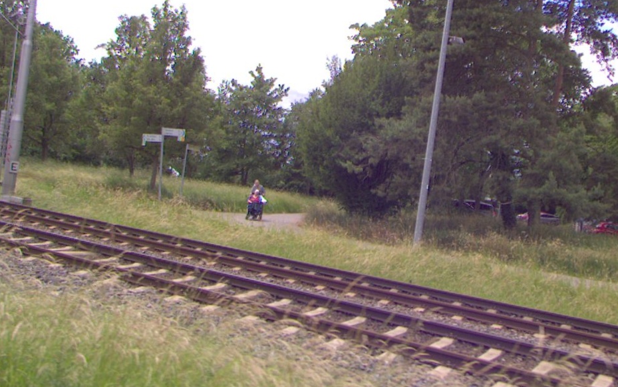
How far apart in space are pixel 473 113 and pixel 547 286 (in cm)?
965

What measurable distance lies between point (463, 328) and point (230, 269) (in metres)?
5.50

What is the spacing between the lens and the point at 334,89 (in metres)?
26.3

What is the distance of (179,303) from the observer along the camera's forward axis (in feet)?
28.4

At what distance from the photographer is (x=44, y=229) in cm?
1579

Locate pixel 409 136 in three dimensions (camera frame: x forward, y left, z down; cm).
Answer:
(2205, -344, -183)

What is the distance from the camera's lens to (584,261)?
1874 centimetres

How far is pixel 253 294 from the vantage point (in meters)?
10.0

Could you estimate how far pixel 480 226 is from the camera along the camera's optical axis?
24.9 meters

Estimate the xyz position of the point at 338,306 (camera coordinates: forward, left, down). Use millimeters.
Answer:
(9394, -442, 1551)

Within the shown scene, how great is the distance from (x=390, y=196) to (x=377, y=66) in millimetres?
5786

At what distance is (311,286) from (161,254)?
359 centimetres

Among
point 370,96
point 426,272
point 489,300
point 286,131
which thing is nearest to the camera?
point 489,300

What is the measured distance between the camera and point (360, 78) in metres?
25.7

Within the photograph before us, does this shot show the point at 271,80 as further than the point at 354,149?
Yes

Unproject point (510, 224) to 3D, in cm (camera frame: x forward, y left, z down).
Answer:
(2544, -803, 118)

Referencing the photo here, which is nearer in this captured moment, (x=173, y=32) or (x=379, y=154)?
(x=379, y=154)

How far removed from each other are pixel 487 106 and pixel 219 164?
46577mm

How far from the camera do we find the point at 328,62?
85.5 ft

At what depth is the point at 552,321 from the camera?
10681 millimetres

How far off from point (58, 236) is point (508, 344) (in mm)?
9953

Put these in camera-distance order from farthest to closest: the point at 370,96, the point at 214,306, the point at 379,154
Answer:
the point at 370,96 > the point at 379,154 > the point at 214,306

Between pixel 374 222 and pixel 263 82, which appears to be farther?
pixel 263 82
